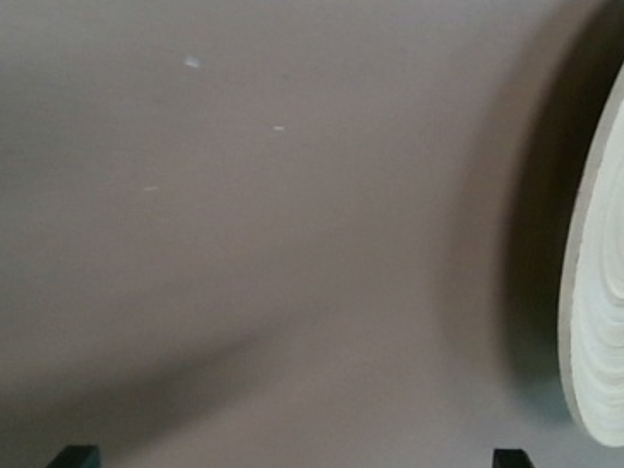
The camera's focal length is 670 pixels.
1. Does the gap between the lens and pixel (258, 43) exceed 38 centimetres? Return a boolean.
False
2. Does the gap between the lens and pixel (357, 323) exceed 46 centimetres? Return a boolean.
False
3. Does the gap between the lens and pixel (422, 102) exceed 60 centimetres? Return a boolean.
False
